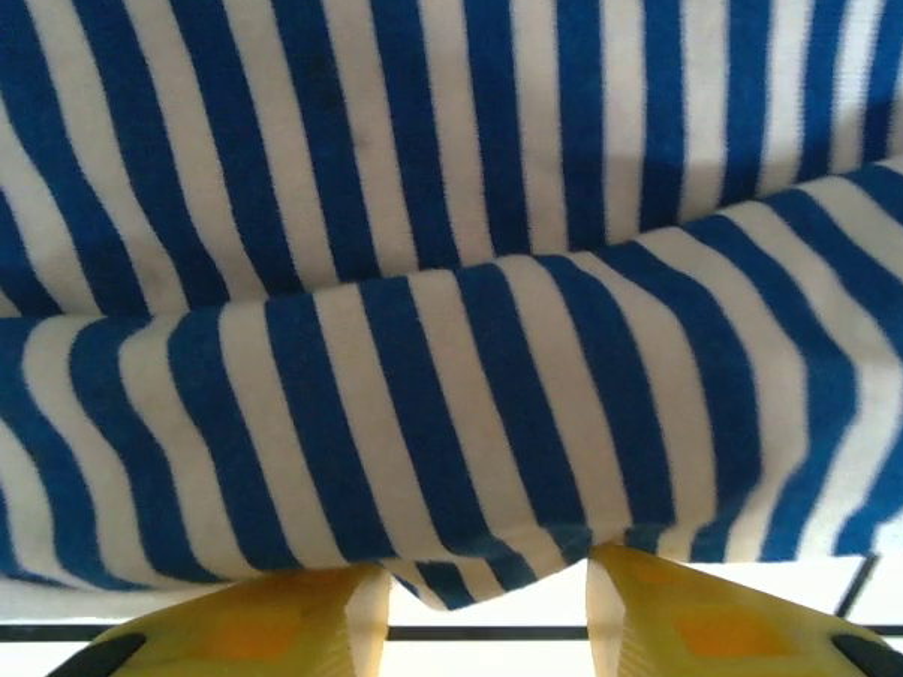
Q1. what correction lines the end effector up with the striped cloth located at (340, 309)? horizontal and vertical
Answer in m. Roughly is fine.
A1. 0.02 m left and 0.05 m up

